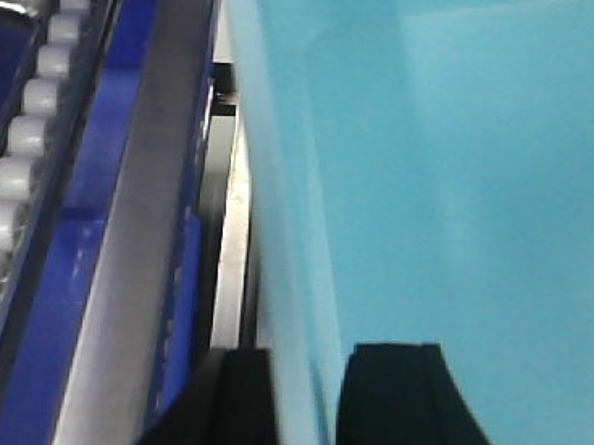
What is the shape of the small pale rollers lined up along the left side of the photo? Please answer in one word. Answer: Cylindrical
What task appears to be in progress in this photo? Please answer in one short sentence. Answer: The gripper appears to be positioned to grasp the edge of a light blue object.
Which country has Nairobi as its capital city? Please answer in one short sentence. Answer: Nairobi is the capital city of Kenya.
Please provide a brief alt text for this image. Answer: Robot gripper at a light blue edge beside rollers
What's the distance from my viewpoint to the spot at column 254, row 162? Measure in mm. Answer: 125
